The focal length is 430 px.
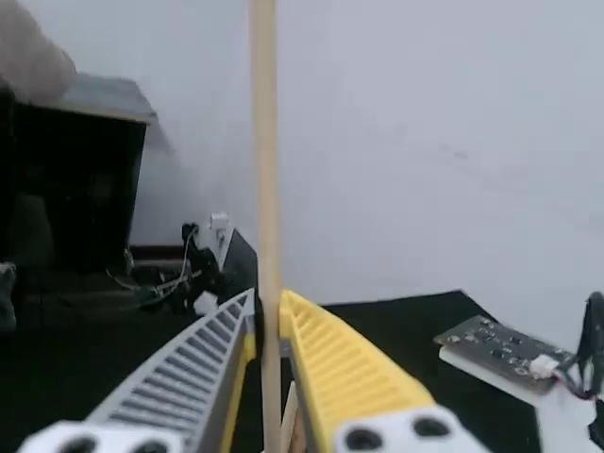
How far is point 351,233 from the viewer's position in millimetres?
961

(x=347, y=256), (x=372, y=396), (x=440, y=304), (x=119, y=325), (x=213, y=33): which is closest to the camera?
(x=372, y=396)

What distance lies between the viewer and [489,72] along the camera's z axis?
2.270ft

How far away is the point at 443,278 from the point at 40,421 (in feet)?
2.142

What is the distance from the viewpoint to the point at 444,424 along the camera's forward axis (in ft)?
0.246

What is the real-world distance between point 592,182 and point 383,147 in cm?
37.5

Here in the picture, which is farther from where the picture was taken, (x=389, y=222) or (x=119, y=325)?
(x=389, y=222)

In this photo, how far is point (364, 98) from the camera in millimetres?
910

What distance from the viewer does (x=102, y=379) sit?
400 millimetres

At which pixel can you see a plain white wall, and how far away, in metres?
(424, 142), 0.794 metres

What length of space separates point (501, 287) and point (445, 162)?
230 mm

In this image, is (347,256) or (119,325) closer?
(119,325)

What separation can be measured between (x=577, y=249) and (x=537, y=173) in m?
0.123

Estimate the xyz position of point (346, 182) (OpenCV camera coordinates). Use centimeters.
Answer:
(12.5, -8.7, 96.6)

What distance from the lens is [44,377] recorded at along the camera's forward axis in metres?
0.385

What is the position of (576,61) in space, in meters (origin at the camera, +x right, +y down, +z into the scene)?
(0.395, -0.221, 0.595)

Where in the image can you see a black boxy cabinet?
(67, 189)

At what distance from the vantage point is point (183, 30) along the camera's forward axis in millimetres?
1407

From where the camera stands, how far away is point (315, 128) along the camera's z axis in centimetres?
104.2
